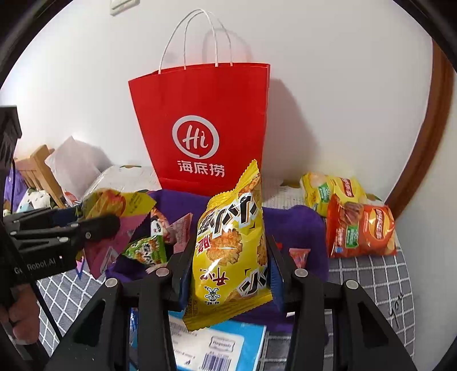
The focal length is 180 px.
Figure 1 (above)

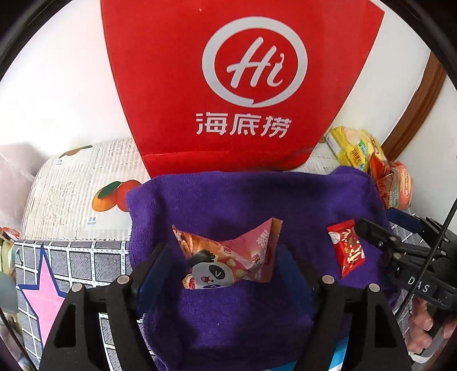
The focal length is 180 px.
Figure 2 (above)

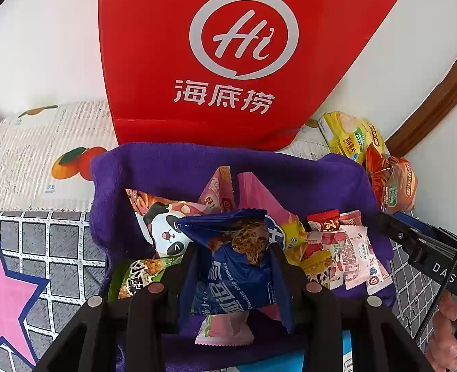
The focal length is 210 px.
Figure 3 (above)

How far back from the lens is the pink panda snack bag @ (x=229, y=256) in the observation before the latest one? about 12.1 cm
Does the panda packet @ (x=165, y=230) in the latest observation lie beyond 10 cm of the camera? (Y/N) Y
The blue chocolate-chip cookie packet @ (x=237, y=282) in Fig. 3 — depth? about 10.4 cm
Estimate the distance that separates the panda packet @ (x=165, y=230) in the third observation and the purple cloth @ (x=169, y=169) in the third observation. about 7.9 cm
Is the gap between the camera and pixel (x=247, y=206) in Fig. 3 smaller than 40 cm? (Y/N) Y
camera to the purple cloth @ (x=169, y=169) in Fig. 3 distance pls about 20.8 cm
